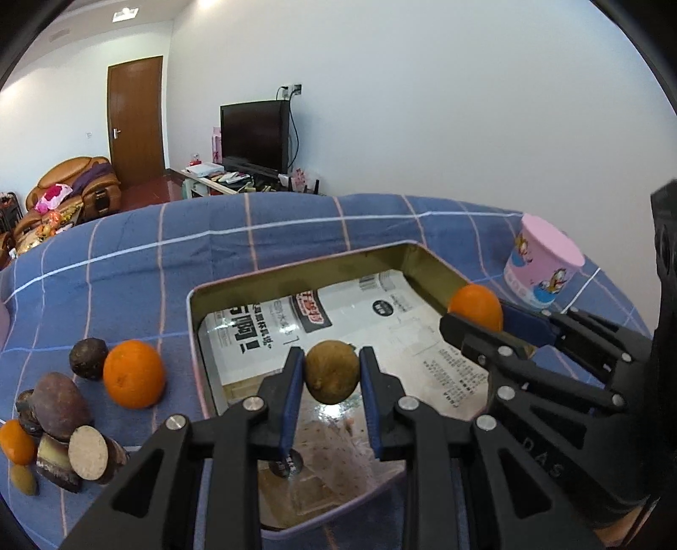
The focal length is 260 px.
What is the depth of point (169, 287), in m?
0.198
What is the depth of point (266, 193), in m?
0.247
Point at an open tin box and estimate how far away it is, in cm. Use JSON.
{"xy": [296, 267], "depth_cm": 19.0}
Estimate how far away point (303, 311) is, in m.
0.206
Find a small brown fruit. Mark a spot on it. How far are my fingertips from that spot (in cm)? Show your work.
Where the fingertips would meet: at (330, 357), depth ~ 13.1 cm
Small brown fruit: at (332, 372), depth ~ 10.6 cm
Forward = object depth - fingertip depth = 10.6 - 13.1 = -2.5 cm
Right of the fingertips ~ 0.1 cm
Down from the fingertips ~ 0.1 cm
Total distance = sqrt(forward**2 + right**2 + down**2) = sqrt((-2.5)**2 + 0.1**2 + 0.1**2) = 2.5 cm
